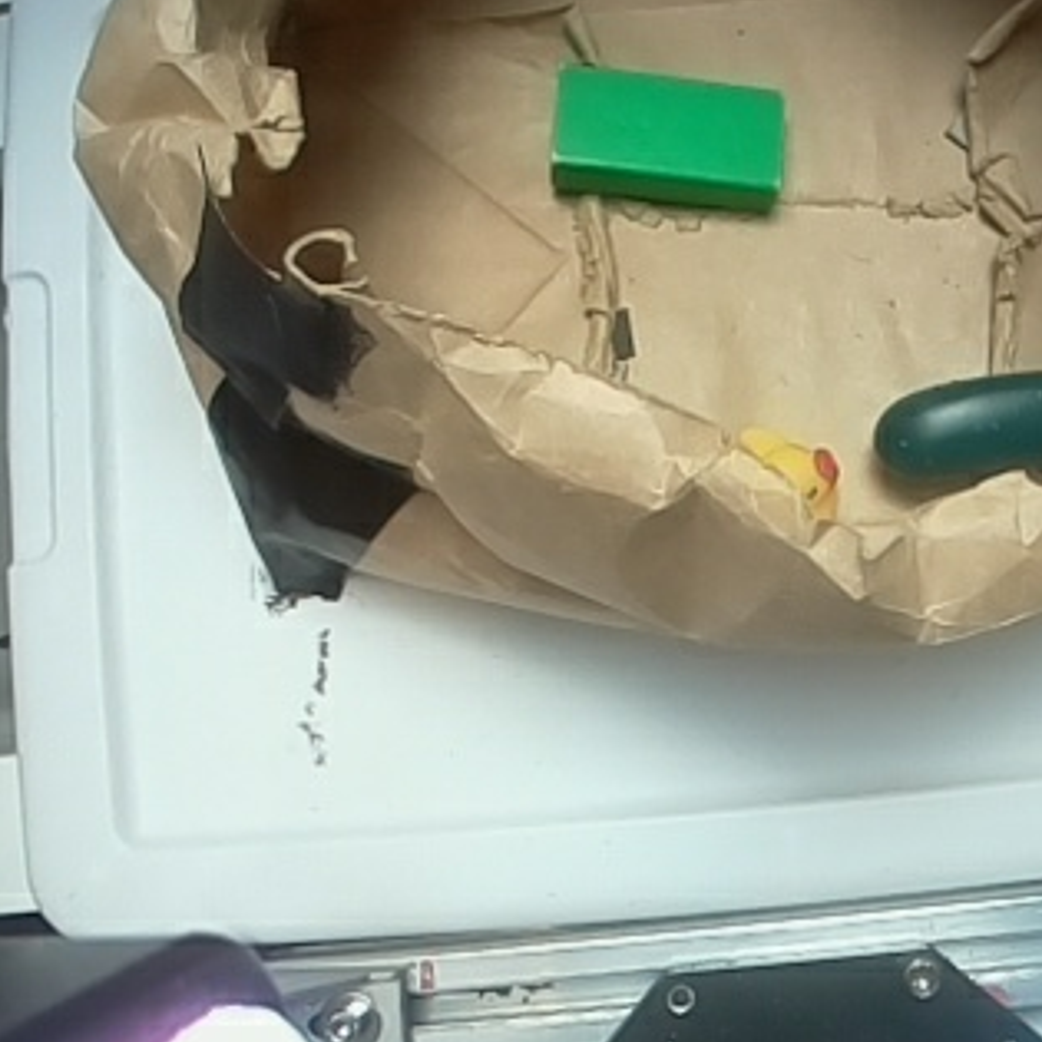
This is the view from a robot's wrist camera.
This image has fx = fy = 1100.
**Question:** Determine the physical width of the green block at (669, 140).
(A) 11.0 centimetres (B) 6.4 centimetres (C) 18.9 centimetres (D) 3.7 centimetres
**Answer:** D

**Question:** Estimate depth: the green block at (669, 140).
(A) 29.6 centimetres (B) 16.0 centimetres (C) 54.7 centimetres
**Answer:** A

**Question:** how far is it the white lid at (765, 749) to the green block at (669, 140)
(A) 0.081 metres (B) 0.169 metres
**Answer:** B

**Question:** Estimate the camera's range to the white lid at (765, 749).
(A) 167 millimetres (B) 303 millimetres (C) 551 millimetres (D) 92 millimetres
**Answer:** B

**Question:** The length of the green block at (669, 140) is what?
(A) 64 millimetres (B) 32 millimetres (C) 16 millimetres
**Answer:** A

